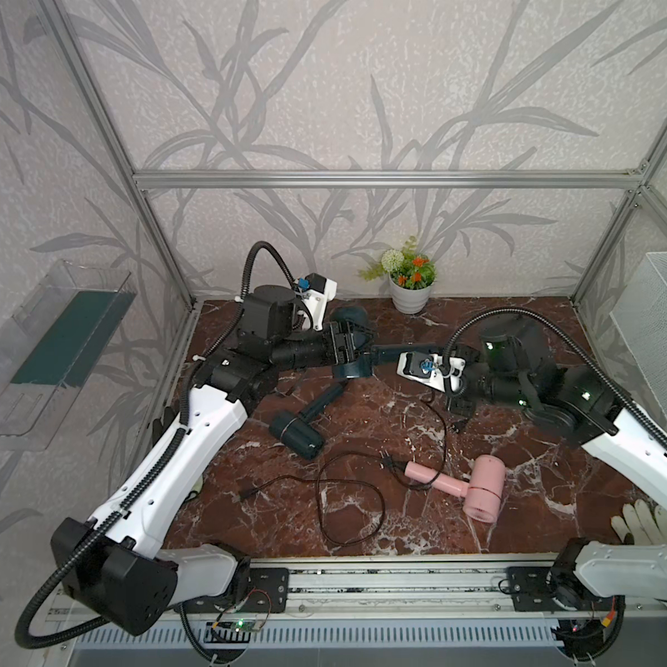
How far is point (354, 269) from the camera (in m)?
1.191
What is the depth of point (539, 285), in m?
1.256
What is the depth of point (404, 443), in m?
0.941
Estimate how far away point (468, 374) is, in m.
0.561
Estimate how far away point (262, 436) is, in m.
0.950
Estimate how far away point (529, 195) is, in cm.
102.6
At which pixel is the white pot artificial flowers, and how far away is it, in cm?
(412, 275), 107.0 cm
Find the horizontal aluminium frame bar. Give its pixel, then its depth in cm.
(334, 179), 98.3 cm
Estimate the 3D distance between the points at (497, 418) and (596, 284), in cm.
53.7
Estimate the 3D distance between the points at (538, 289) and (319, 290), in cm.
86.7
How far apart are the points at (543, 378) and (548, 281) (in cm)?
85.0
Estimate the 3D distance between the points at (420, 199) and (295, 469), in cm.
70.9
